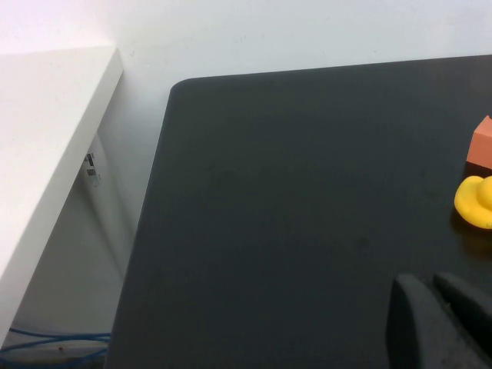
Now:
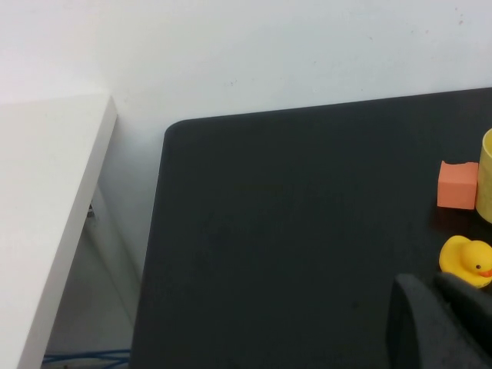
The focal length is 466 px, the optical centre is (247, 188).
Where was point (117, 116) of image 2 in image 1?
[122, 70]
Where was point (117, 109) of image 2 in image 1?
[123, 63]
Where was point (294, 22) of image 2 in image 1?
out of view
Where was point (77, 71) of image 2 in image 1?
[83, 20]
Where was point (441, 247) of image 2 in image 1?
[456, 191]
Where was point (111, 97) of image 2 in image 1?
[118, 49]
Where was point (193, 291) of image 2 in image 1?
[192, 225]
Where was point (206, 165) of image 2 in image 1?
[211, 116]
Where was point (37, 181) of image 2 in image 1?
[36, 116]
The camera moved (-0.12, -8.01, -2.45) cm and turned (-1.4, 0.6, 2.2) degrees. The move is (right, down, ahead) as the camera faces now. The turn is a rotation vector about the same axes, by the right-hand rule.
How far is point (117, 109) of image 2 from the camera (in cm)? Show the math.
Same point in image 1: (123, 63)
Lens distortion: small
With the camera's turn undone = (123, 63) rotated by (1.4, -0.6, -2.2) degrees = (112, 55)
Parallax in y = 55 − 109 = -54 px
Pixels from centre = 55 − 188 = -133 px
Depth = (focal length × move down − pixels from centre × move ahead) / parallax = (466 × (-8.01) − (-133) × (-2.45)) / (-54) = (-3732.66 − 325.85) / (-54) = -4058.51 / (-54) = 75.2 cm
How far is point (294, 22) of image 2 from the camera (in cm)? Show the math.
Same point in image 1: out of view, so can't triangulate
Depth by eye ≈ 67.1 cm
